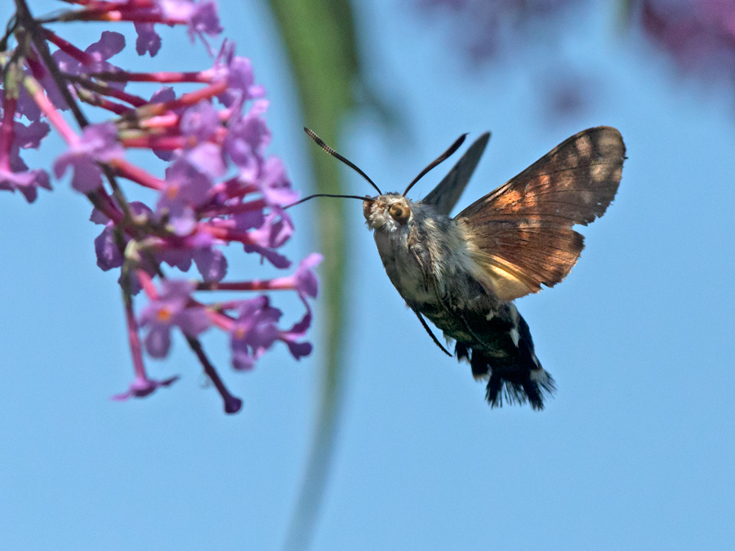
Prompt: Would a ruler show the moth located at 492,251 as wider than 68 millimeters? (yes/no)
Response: no

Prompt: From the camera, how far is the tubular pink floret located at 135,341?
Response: about 149 millimeters

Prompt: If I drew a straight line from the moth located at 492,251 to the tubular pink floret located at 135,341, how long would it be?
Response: about 55 millimeters

